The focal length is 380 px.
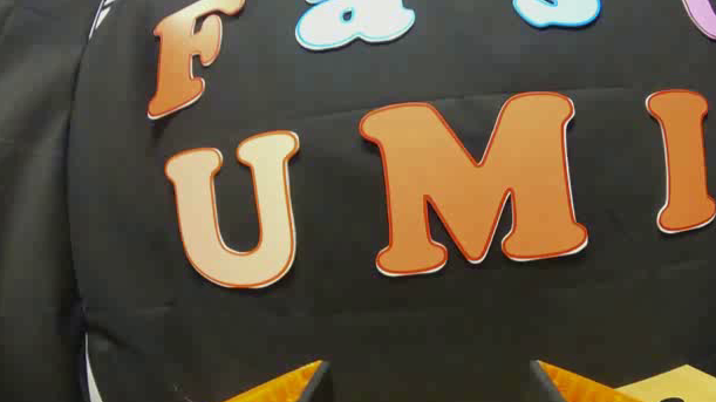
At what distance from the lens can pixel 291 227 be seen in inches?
27.37

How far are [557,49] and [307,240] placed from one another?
2.186 ft

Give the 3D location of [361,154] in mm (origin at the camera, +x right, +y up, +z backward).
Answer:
(5, 97, -683)

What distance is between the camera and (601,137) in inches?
24.03

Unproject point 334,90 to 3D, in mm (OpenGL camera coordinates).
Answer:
(-51, 240, -698)

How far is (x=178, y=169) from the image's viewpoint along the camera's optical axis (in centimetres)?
74.0

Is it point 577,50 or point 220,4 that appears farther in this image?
point 220,4

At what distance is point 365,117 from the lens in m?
0.68

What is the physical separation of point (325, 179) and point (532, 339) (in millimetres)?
526

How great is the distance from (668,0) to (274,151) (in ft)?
3.46

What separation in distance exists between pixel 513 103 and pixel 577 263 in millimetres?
369

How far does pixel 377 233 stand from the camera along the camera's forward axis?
0.67 meters

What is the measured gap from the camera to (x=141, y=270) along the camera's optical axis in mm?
745

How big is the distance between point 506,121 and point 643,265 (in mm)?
439

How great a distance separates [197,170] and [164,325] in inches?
15.68

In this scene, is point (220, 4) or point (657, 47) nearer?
point (657, 47)

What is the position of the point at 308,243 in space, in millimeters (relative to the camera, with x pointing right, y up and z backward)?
(-93, -88, -688)

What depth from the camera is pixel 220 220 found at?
72.0 cm

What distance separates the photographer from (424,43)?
0.68 m

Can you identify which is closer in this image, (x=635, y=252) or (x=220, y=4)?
(x=635, y=252)

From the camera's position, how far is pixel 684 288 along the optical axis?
554mm
